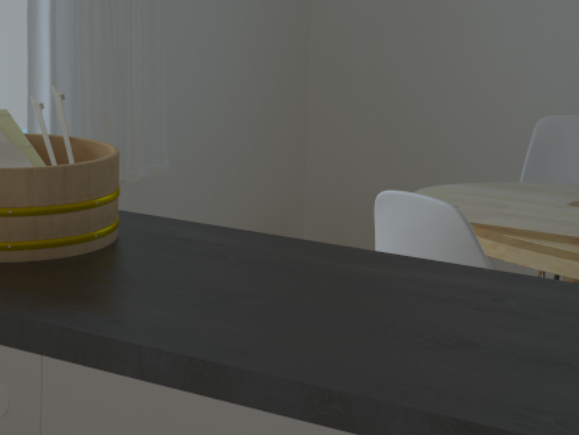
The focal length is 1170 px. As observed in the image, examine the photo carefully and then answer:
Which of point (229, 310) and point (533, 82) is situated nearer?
point (229, 310)

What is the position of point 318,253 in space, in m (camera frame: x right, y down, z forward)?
(0.04, 0.05, 1.84)

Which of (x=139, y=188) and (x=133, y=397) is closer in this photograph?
(x=133, y=397)

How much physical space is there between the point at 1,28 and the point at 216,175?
1.43 meters

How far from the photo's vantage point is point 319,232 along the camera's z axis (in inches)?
227

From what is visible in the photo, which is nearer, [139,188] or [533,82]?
[139,188]

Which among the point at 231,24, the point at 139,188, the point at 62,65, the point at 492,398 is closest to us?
the point at 492,398

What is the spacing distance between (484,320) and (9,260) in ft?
2.20

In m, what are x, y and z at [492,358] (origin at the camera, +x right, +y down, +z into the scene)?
(0.23, 0.16, 1.39)

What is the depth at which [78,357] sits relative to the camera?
55.6 inches

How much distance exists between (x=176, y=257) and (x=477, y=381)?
0.60 metres

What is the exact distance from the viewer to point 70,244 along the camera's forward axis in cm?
174

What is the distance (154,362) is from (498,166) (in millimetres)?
4095

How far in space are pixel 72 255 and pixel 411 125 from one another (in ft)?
12.6

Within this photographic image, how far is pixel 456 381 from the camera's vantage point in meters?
1.31

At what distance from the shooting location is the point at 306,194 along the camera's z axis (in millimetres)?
5760

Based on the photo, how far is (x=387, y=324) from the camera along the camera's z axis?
150cm

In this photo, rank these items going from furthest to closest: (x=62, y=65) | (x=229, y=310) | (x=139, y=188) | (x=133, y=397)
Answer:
(x=139, y=188) → (x=62, y=65) → (x=229, y=310) → (x=133, y=397)

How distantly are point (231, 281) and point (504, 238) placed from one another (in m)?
1.58

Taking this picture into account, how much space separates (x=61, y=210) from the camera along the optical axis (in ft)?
5.65

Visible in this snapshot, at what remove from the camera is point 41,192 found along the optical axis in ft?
5.57

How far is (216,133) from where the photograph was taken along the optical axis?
16.2ft

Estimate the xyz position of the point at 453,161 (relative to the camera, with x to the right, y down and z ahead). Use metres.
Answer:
(0.74, -0.26, 5.38)
